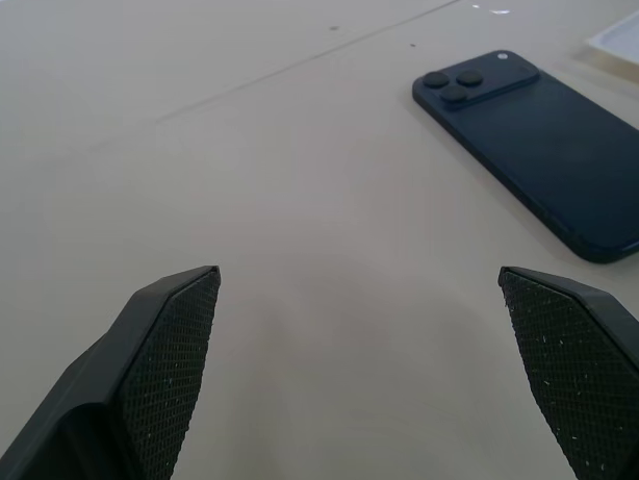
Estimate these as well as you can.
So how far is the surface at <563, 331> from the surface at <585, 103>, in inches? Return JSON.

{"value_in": 8.1}

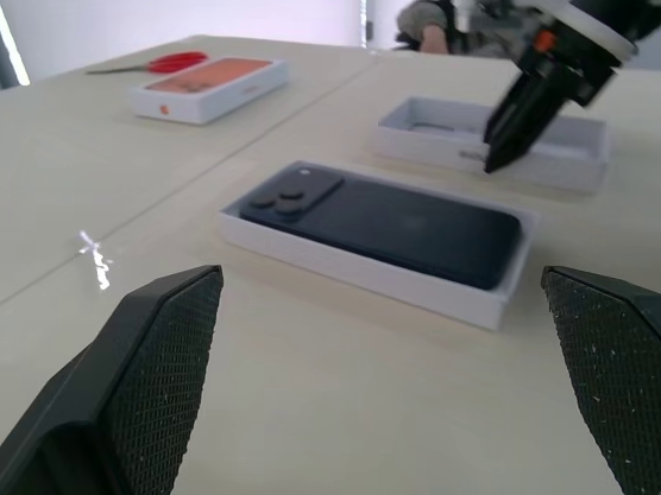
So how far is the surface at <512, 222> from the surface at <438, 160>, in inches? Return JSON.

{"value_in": 4.8}

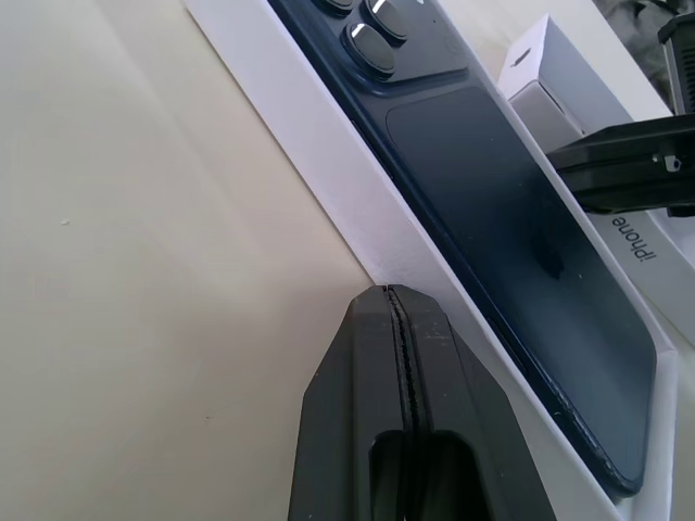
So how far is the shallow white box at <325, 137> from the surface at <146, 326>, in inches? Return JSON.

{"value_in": 2.1}

